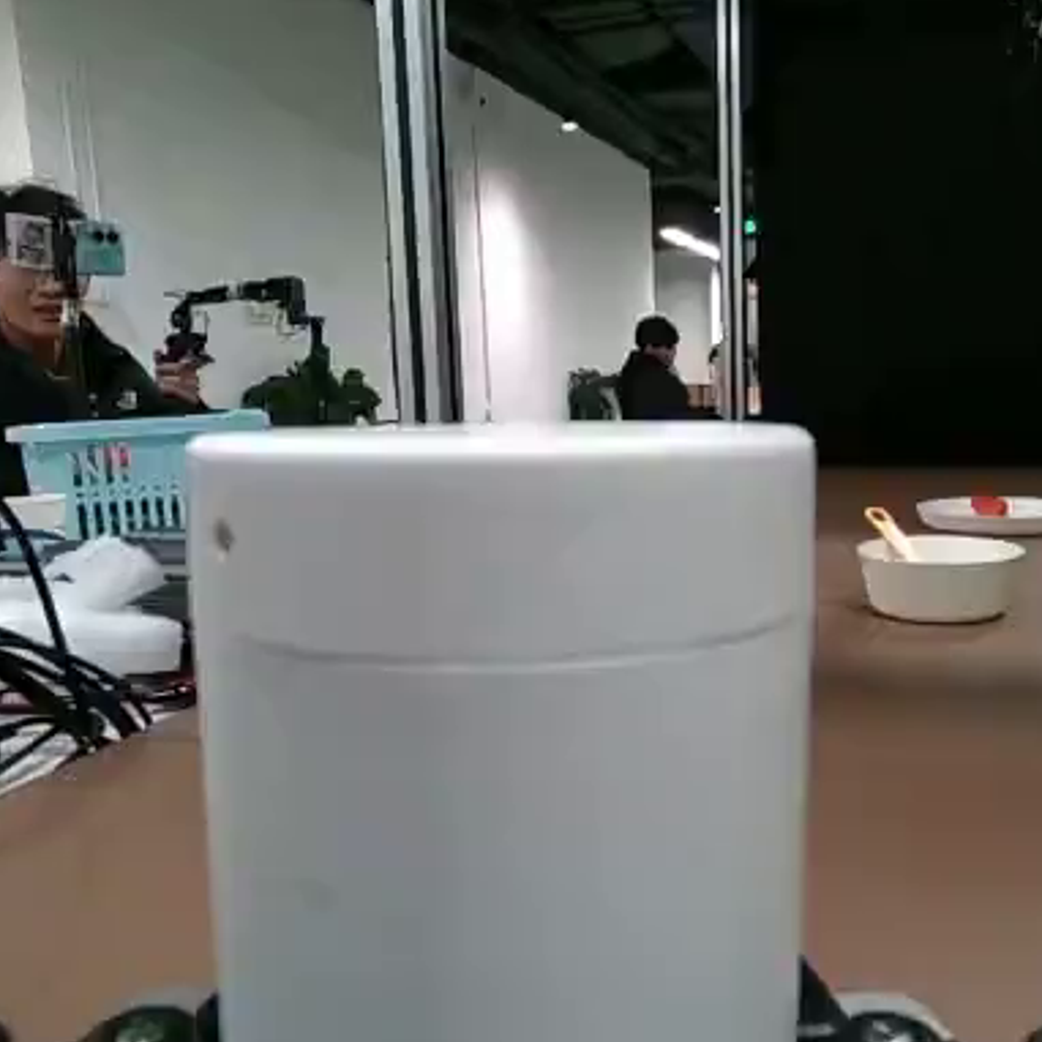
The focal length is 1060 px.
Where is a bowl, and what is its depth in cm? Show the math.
Location: (961, 582)
Edges: (866, 579), (1013, 579)
Size in pixels = 1013 − 866 = 147 px
Physical size ≈ 10.2 cm
Distance = focal length × physical size ÷ size in pixels = 1060 × 10.2 ÷ 147 = 73.6 cm
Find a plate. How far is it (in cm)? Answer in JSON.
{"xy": [1026, 519], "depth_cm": 111.4}
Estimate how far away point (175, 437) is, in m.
1.21
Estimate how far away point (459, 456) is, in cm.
7.5
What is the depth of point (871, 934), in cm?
34.6
